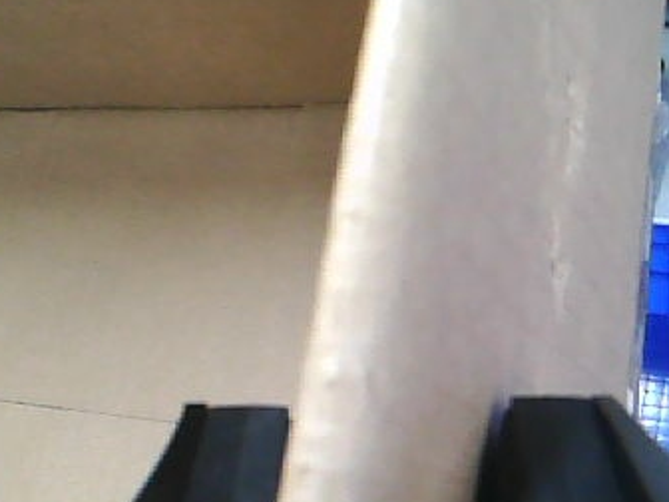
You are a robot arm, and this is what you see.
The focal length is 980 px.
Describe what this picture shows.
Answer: A close-up view of an open brown cardboard box, with a flap or wall between two dark gripper fingers and something blue at the right edge.
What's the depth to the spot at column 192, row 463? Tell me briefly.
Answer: Estimated at 9.9 cm.
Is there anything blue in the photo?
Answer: Yes, there is something blue at the right edge.
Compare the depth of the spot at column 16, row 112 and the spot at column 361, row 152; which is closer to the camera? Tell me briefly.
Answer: Pretty sure it's the spot at column 361, row 152.
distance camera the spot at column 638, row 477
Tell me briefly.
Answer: It's 9.1 cm away.
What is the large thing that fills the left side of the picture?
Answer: a cardboard box
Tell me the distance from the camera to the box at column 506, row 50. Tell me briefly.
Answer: I'd estimate 11.2 cm.
